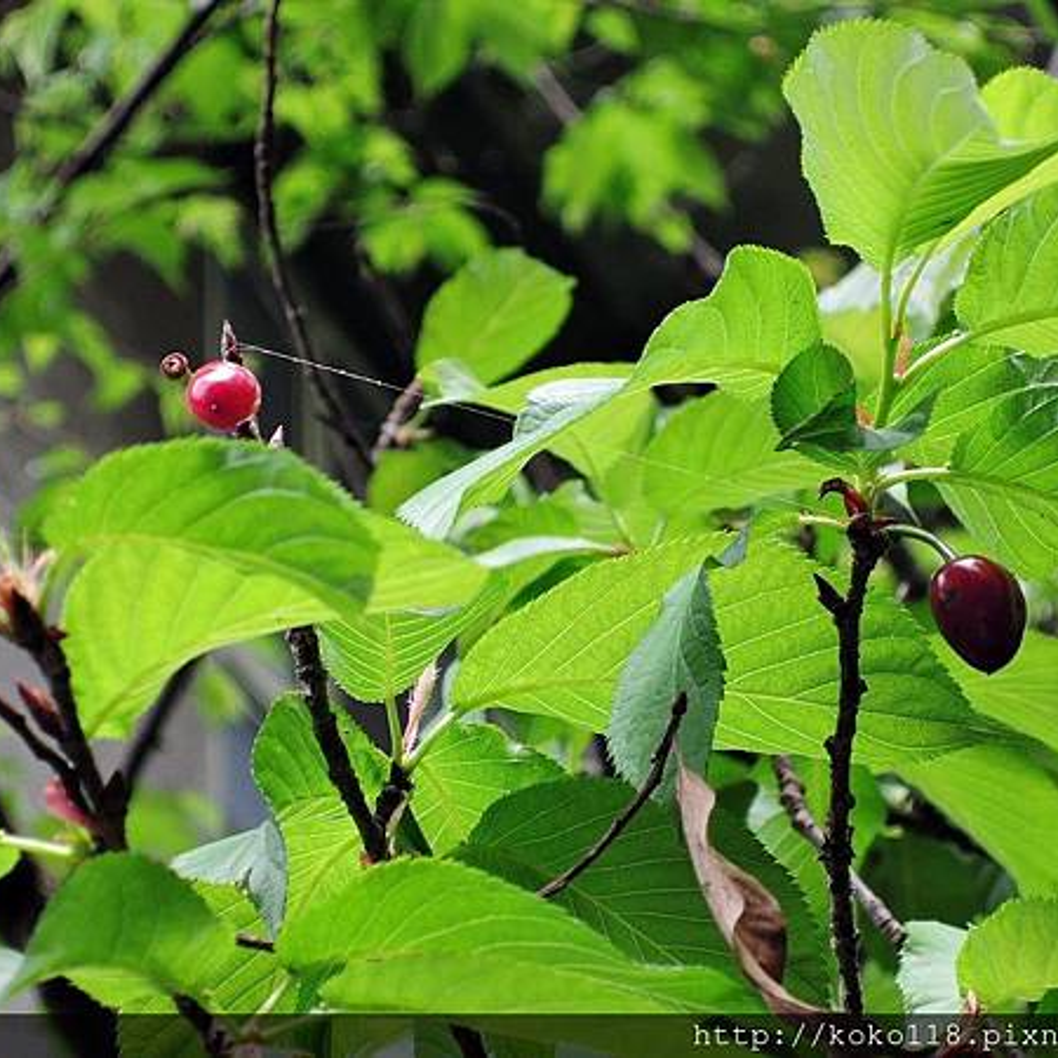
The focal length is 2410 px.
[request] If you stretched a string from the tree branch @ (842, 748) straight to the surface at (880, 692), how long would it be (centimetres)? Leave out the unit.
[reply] 3.0
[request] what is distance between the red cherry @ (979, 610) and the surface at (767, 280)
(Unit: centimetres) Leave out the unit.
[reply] 4.9
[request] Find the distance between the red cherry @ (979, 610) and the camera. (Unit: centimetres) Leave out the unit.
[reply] 30.2
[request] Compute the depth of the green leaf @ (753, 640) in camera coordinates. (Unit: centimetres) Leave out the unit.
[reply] 30.7
